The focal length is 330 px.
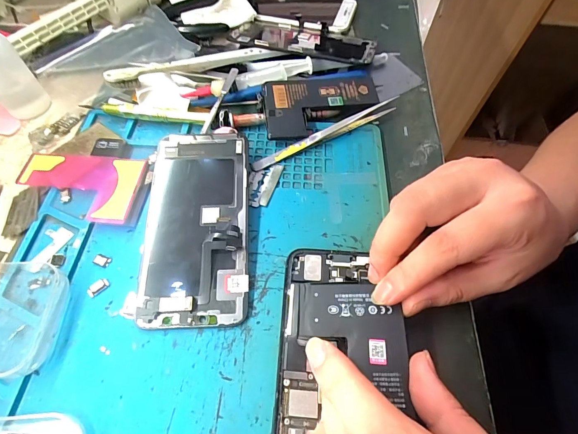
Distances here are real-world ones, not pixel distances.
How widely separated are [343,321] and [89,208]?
18.8cm

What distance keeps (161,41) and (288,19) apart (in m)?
0.13

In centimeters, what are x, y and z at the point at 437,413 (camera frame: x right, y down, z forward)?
(6.6, 8.8, 14.7)

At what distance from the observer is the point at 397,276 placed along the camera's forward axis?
7.08 inches

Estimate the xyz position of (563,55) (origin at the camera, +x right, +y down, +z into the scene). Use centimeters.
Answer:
(90.0, -53.1, 109.9)

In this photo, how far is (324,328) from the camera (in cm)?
18.6

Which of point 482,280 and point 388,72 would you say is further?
point 388,72

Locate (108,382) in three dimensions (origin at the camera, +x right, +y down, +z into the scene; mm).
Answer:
(-99, 91, 177)

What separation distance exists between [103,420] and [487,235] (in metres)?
0.22

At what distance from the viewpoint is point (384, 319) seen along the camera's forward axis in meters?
0.18

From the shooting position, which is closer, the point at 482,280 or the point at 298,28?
the point at 482,280

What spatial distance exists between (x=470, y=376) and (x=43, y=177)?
31.1cm

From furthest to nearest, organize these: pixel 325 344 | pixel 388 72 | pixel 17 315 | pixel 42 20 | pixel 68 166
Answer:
pixel 42 20 > pixel 388 72 > pixel 68 166 > pixel 17 315 > pixel 325 344

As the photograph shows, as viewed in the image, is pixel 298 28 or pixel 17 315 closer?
pixel 17 315

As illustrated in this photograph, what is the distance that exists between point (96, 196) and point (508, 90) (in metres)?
1.38

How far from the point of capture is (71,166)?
24.3cm

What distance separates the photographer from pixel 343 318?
18.7cm

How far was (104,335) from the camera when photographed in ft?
0.62

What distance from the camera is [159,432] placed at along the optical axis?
6.52 inches

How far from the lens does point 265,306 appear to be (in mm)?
200

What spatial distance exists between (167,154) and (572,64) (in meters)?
1.44

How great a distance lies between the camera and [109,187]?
0.23 metres

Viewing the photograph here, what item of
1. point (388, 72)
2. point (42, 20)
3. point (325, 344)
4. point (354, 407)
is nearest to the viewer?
point (354, 407)
